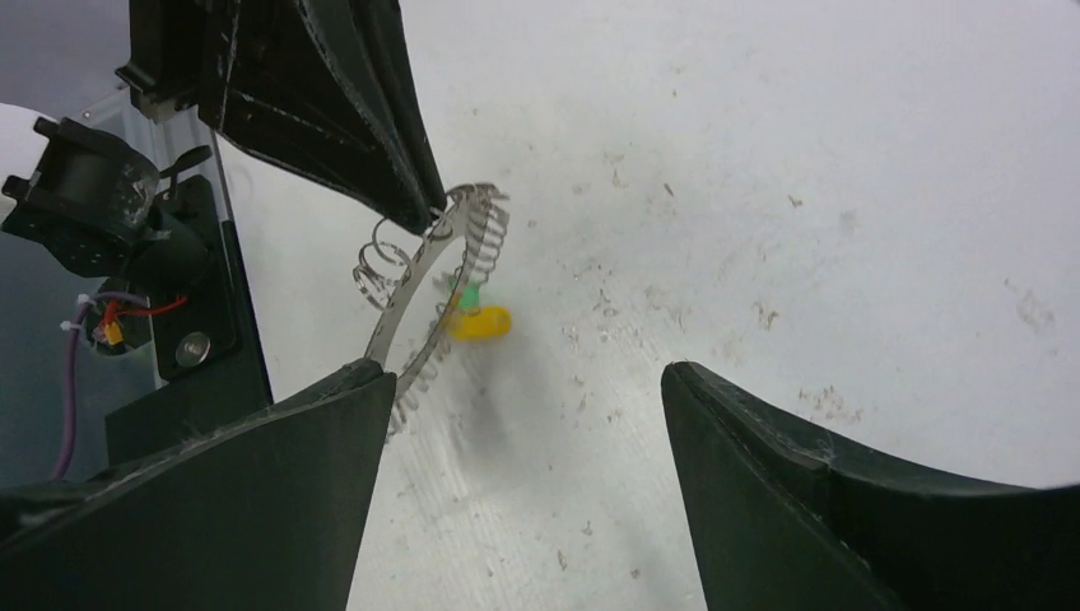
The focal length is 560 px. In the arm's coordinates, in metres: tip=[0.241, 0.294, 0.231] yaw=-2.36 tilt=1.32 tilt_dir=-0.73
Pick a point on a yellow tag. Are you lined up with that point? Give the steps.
Yellow tag: at (482, 323)
Going straight down, the gripper lands at: (599, 484)
Gap right in the picture: about -0.080 m
Gap up in the picture: about 0.114 m
Picture right, in the arm's axes = (cos(yaw), sin(yaw)) = (cos(-2.36), sin(-2.36)) = (-0.710, -0.704)
Picture up, in the arm's axes = (-sin(yaw), cos(yaw)) = (0.704, -0.710)
Move = gap right * picture right + gap up * picture up = -0.080 * (-0.710, -0.704) + 0.114 * (0.704, -0.710) = (0.137, -0.025) m
New position = tip + move = (0.241, 0.294) + (0.137, -0.025) = (0.378, 0.269) m
Length of the move = sqrt(0.137^2 + (-0.025)^2) = 0.139 m
Lined up (within 0.02 m)? 0.139 >= 0.02, so no
